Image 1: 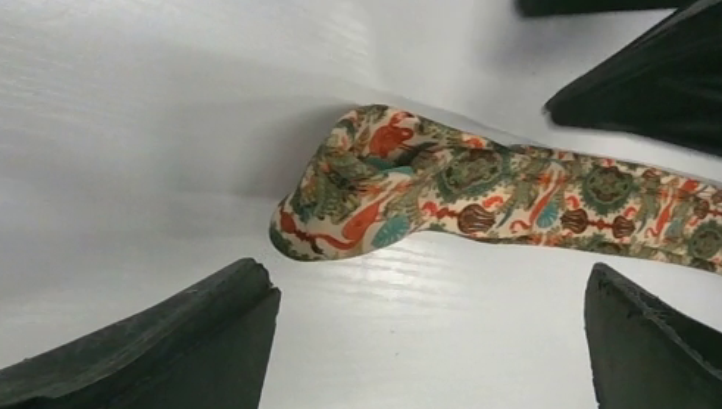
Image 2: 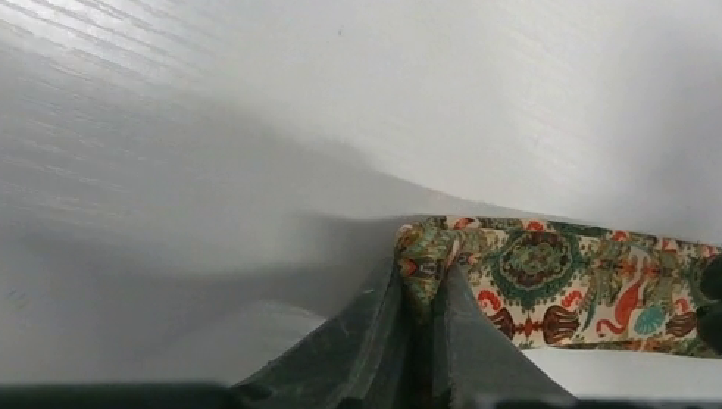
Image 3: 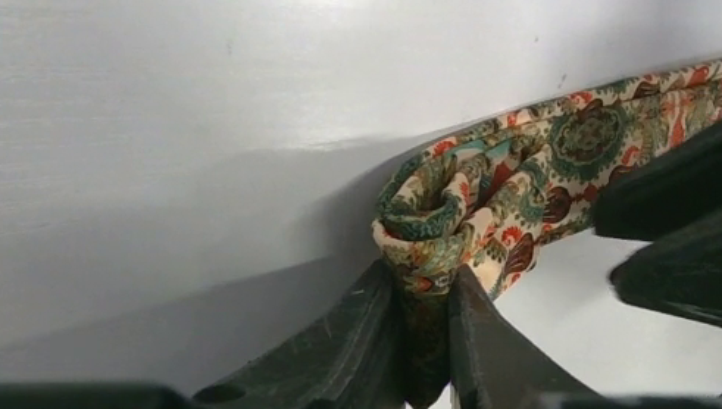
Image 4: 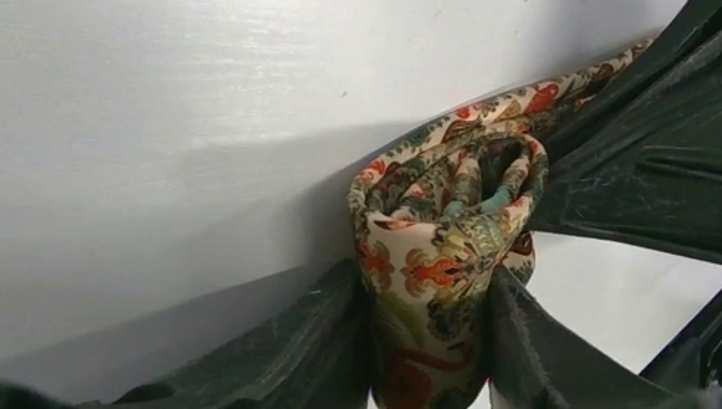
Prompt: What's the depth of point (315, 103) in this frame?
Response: Maybe 136 millimeters.

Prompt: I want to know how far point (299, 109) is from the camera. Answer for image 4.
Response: Approximately 133 millimeters.

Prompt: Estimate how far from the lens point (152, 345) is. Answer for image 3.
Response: 127 millimeters from the camera.

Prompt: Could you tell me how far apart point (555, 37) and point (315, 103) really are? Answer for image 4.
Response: My estimate is 103 millimeters.

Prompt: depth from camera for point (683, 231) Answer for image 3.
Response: About 149 millimeters from the camera.

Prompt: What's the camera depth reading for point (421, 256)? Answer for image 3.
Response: Its depth is about 128 millimeters.

